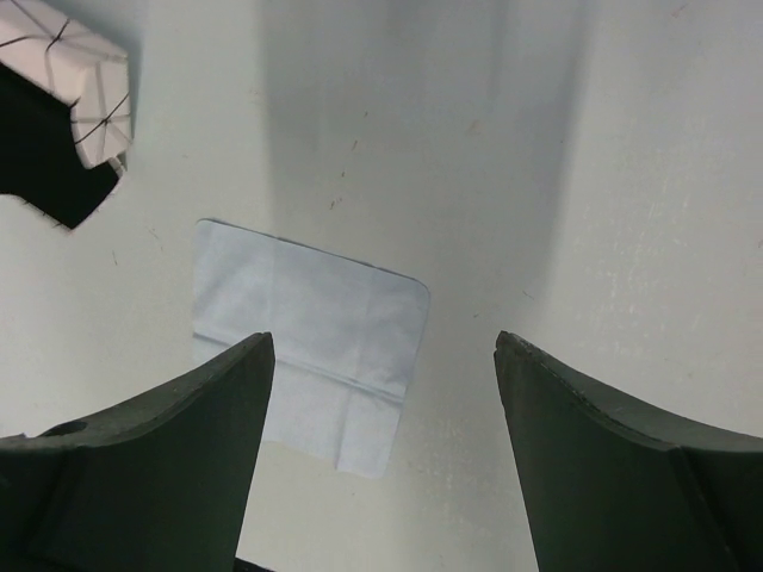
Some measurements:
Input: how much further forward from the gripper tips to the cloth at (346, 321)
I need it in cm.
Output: 5.9 cm
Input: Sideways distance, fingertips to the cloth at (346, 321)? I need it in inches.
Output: left: 0.7 in
